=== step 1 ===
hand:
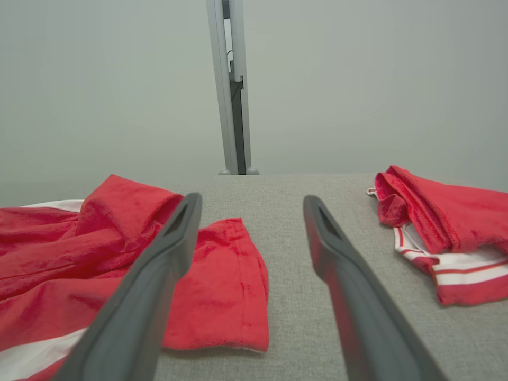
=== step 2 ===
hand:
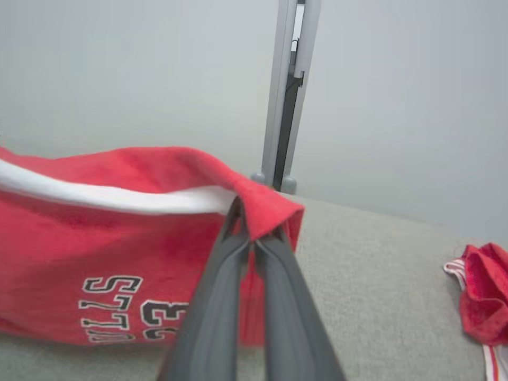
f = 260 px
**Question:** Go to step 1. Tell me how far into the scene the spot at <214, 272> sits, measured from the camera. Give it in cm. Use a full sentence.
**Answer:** The z-distance from the camera to the spot at <214, 272> is 22.5 cm.

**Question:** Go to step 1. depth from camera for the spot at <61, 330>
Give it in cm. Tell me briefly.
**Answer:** The spot at <61, 330> is at a depth of 18.3 cm.

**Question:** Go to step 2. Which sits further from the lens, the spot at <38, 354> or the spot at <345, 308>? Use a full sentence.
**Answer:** Comparing how far the spot at <345, 308> and the spot at <38, 354> are from the camera, the farther is the spot at <345, 308>.

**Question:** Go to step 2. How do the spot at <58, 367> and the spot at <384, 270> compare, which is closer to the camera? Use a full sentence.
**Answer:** Depth-wise, of the spot at <58, 367> and the spot at <384, 270>, the nearer is the spot at <58, 367>.

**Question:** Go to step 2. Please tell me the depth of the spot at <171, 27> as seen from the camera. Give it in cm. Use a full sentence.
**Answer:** The camera is separated from the spot at <171, 27> by 62.6 cm.

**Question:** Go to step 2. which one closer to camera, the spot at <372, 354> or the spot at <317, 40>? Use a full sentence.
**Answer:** When the spot at <372, 354> and the spot at <317, 40> are compared by distance to the camera, the closer is the spot at <372, 354>.

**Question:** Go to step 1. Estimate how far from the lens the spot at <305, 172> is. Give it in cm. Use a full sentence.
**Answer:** The distance from the camera to the spot at <305, 172> is 80.7 cm.

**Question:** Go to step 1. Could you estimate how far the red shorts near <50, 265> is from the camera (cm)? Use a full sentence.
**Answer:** The red shorts near <50, 265> have a depth from the camera of 21.0 cm.

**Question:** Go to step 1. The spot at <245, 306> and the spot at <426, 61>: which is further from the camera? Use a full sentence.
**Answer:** Checking the spot at <245, 306> against the spot at <426, 61>, the farther from the camera turns out to be the spot at <426, 61>.

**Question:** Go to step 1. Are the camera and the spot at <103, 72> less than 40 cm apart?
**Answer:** no

